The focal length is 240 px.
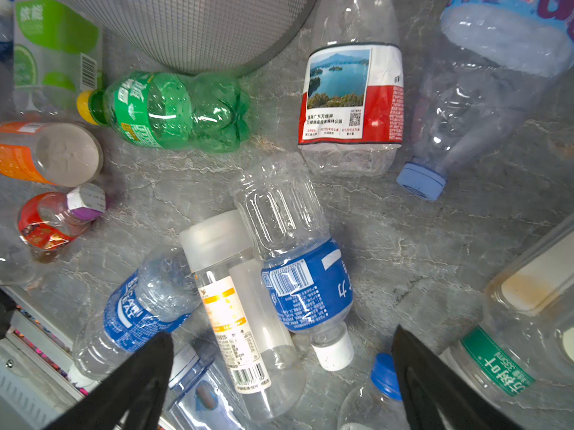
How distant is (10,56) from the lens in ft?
0.940

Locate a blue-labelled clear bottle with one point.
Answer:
(300,282)

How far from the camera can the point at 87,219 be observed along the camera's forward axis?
244 millimetres

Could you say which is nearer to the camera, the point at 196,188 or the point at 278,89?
the point at 278,89

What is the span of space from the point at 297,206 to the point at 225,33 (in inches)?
5.27

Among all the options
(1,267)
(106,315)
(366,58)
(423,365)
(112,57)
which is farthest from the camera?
(1,267)

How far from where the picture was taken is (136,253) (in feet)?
0.882

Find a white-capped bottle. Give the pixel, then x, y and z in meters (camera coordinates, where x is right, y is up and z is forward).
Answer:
(232, 297), at (-0.043, -0.060, 0.189)

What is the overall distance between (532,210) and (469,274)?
0.066m

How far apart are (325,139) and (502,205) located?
150 millimetres

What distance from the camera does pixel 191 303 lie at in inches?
8.86

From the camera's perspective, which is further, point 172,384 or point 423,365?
point 172,384

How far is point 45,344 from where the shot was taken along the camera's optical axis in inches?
11.93

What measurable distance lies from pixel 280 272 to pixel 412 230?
122 mm

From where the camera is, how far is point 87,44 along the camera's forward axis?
232 mm

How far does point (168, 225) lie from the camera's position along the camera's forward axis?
259 millimetres

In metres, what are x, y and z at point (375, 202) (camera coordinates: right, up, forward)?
(0.078, 0.011, 0.217)

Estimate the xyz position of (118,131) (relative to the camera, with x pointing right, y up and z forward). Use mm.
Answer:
(-149, 69, 207)

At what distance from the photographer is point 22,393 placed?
0.310 m
